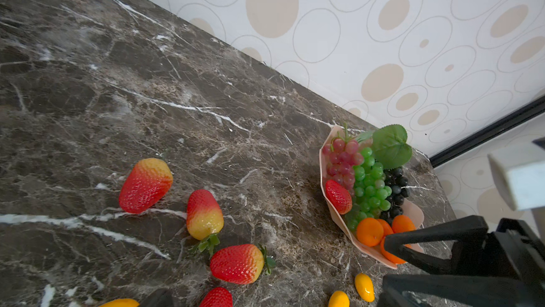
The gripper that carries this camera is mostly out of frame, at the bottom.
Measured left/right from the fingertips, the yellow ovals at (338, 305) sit 3.4 in to the right.
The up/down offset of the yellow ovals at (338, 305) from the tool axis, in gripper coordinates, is 7.1 in down.
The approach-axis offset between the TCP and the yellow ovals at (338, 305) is 4.8 in.
